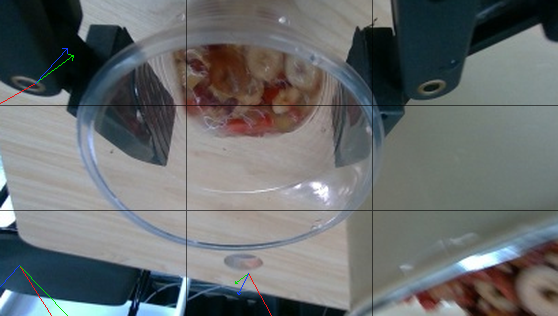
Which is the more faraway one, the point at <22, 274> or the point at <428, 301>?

In terms of distance to the camera, between the point at <22, 274> and the point at <428, 301> the larger belongs to the point at <22, 274>.

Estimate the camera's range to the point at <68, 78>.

The depth of the point at <68, 78> is 0.070 metres.

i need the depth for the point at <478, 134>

Looking through the camera, the point at <478, 134> is about 0.104 metres away.

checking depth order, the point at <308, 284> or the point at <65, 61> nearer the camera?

Between the point at <308, 284> and the point at <65, 61>, the lens is nearest to the point at <65, 61>.

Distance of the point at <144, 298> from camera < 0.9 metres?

Nope.

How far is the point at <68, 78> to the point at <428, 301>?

As the crow flies, the point at <68, 78> to the point at <428, 301> is 0.169 metres.

